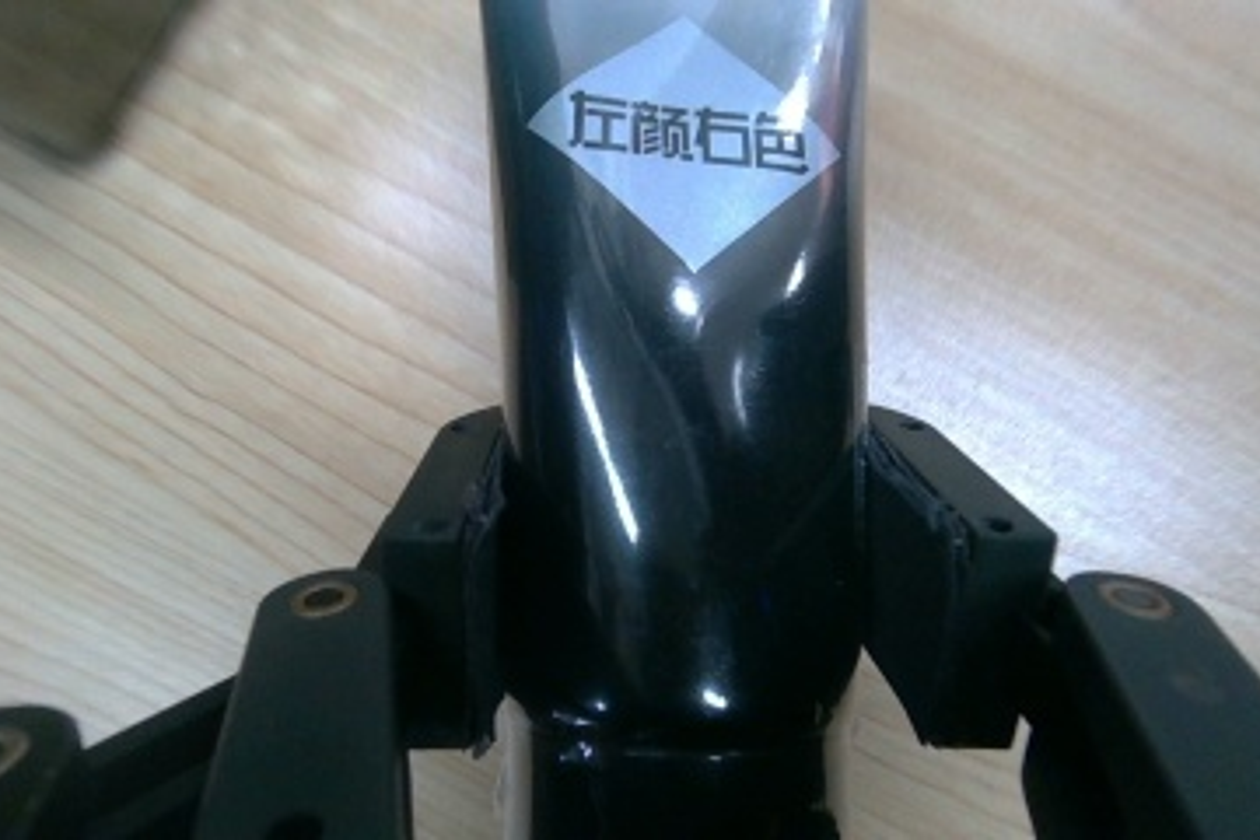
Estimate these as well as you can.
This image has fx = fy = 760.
Would the white diamond label go between two walls 1.6 in apart? True or false?
Answer:
true
What distance separates the white diamond label from the camera (inches)? Roughly is fine.
Answer:
3 in
